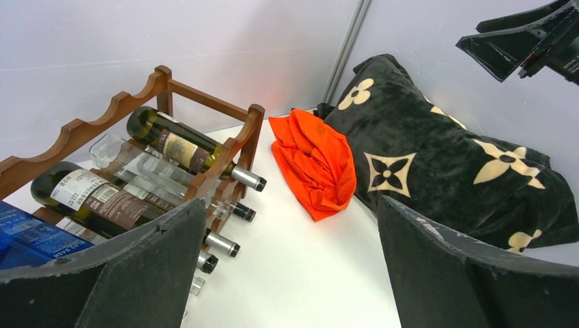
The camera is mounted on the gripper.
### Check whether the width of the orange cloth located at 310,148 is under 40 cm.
yes

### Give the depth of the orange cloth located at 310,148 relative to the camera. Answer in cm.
84.5

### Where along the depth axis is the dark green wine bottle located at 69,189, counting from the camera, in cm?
42.1

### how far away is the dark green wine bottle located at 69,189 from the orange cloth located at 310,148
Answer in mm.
569

